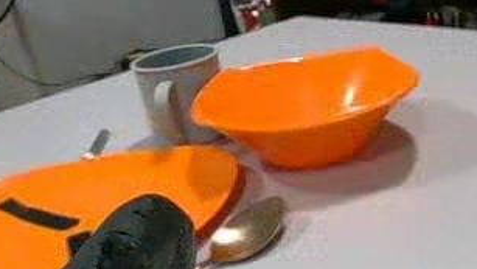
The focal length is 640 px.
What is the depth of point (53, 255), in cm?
42.6
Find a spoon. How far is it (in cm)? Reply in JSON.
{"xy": [254, 229], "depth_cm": 39.3}
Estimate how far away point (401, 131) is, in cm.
53.8
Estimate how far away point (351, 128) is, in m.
0.456
